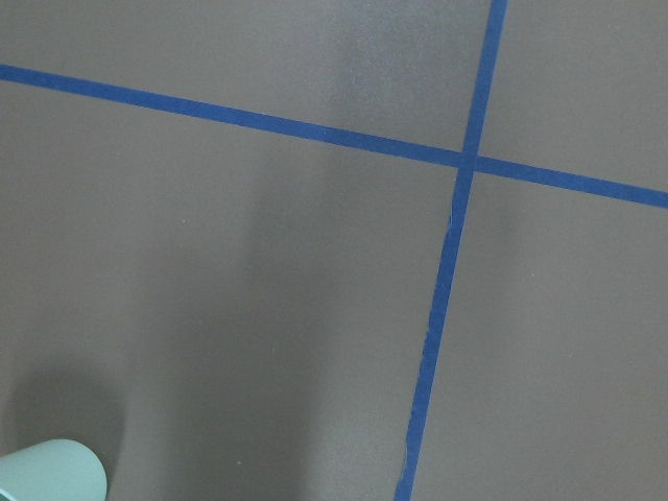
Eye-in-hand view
How far does the camera sit from point x=55, y=296? No need to be exact.
0.31 meters
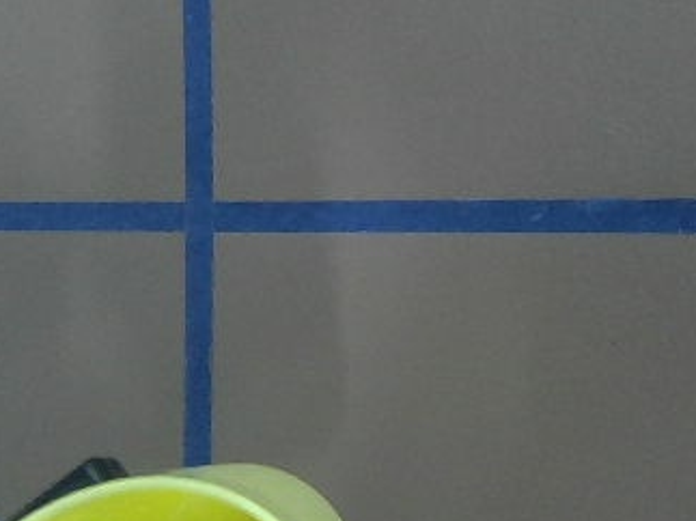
How far does the camera sit from point x=337, y=384? No need to be exact.
0.31 meters
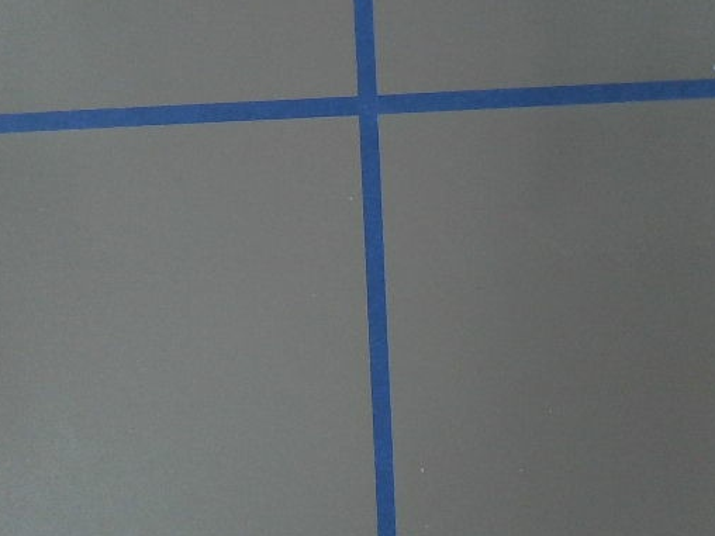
How far does the camera sit from point x=130, y=186? No need to be exact.
0.34 meters
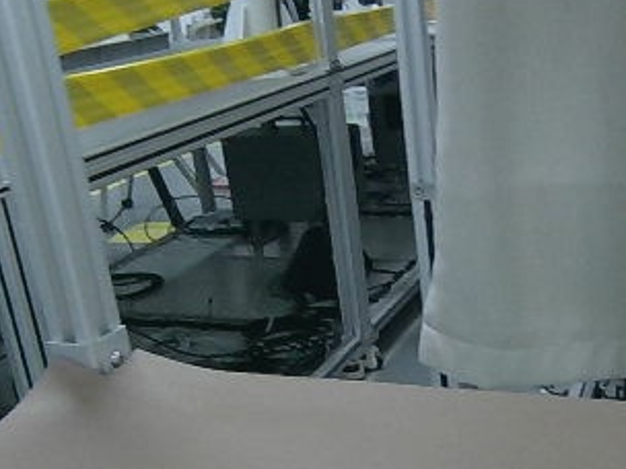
How far does the camera sit from point x=40, y=284? No need to be exact.
0.61 meters
